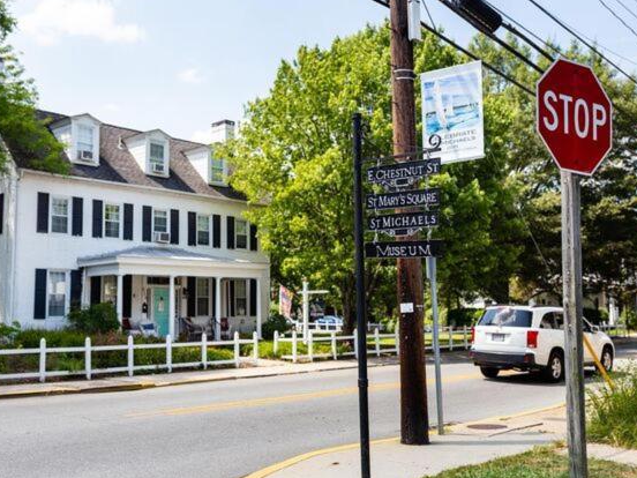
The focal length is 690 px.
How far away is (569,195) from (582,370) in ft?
4.02

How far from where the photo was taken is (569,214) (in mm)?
4890

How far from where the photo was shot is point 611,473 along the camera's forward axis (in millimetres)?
6908

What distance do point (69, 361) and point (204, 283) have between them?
14.1 meters

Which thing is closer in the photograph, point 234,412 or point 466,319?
point 234,412

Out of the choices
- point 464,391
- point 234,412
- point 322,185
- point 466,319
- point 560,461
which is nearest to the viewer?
point 560,461

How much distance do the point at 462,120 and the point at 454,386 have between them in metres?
8.57

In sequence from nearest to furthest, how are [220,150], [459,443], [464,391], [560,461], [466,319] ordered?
[560,461], [459,443], [464,391], [220,150], [466,319]

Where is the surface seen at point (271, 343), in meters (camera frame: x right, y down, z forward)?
(-1.71, 3.81, 25.13)

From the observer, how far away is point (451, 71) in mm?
9791

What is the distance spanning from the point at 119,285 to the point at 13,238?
425 cm

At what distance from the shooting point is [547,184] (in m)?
40.7

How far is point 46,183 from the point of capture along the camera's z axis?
26.0 m

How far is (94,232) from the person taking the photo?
1080 inches

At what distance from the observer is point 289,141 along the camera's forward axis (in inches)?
1058

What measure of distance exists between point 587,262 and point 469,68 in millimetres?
32586

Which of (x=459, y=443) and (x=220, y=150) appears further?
(x=220, y=150)

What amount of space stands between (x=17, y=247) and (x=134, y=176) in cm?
623

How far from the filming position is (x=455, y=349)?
1199 inches

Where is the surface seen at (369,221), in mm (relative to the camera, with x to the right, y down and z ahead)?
(564, -197, 7597)

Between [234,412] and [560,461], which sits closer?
[560,461]

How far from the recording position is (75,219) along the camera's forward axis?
87.8 feet

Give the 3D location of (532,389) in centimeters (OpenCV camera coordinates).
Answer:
(490, 345, 1589)
